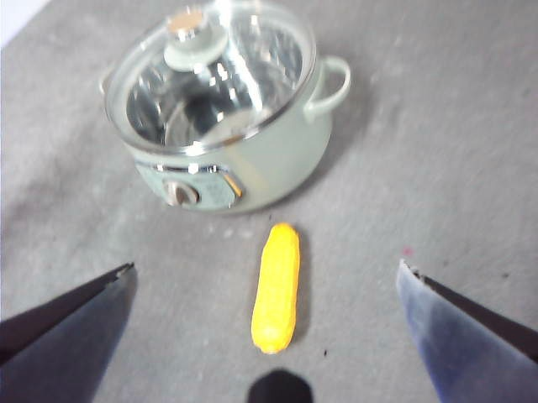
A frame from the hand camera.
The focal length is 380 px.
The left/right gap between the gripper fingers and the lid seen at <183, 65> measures 9.3 centimeters to the left.
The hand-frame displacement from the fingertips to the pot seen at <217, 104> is 7.8 centimeters to the left, 0.8 centimeters up and 40.9 centimeters forward.
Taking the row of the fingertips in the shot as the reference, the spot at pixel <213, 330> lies below it.
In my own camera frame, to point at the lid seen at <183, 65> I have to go up.
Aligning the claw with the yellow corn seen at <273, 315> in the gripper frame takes 0.1 centimeters to the left and 15.8 centimeters down.
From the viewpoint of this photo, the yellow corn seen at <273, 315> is 35.7 centimeters away.
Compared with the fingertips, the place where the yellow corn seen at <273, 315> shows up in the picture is lower.
